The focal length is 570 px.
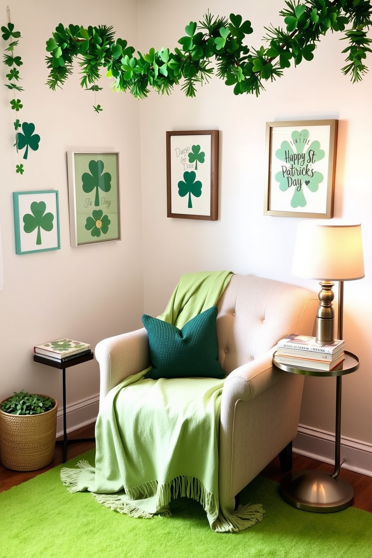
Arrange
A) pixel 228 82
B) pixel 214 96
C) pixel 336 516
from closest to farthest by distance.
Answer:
pixel 228 82
pixel 336 516
pixel 214 96

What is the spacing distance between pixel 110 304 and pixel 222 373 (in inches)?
40.6

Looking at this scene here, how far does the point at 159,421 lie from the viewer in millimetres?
2523

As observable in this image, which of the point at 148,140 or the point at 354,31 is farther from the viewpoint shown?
the point at 148,140

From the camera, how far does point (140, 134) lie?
3.69 m

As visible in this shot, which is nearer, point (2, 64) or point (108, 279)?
point (2, 64)

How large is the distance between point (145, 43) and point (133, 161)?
28.5 inches

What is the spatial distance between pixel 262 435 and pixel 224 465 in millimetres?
276

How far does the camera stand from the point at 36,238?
10.1 feet

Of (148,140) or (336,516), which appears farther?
(148,140)

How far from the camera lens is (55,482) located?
2.84m

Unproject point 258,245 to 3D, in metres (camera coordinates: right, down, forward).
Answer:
(0.41, -0.19, 3.24)

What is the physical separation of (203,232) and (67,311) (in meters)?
0.94

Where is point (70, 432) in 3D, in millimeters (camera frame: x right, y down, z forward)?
(-683, 909, 3396)

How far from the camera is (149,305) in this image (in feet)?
12.6

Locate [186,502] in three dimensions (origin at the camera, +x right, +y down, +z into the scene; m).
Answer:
(0.00, 1.04, 2.66)

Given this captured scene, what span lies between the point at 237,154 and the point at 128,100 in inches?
32.5

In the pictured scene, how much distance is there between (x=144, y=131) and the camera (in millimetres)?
3666

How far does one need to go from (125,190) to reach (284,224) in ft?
3.55

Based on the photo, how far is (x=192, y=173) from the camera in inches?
135

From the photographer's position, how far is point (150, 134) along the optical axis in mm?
3643

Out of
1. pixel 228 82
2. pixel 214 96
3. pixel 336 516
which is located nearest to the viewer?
pixel 228 82

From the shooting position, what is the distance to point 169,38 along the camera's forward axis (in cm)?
342
